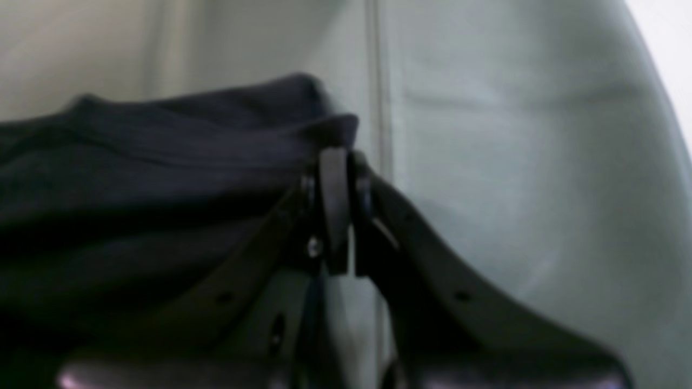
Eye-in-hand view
Q1. how far behind the spot at [303, 125], depth-wise, is the spot at [80, 34]?
A1. Approximately 3.6 cm

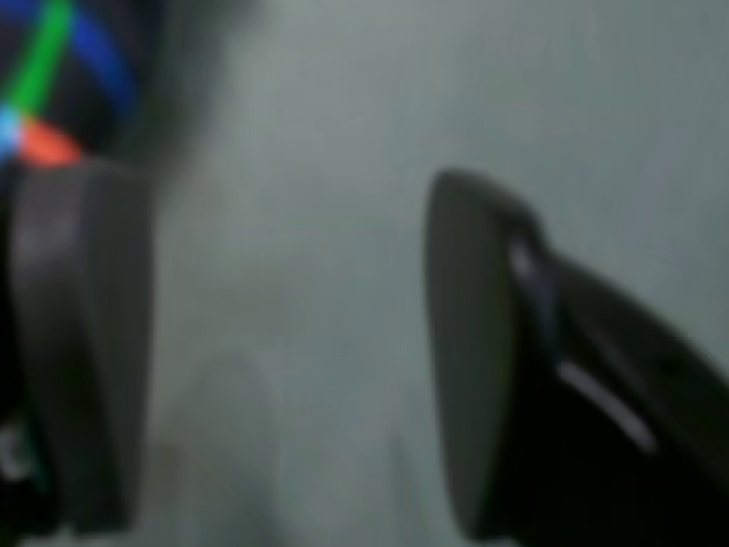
Q2. how far behind the spot at [554, 359], depth-wise, is the spot at [130, 124]?
A2. Approximately 7.9 cm

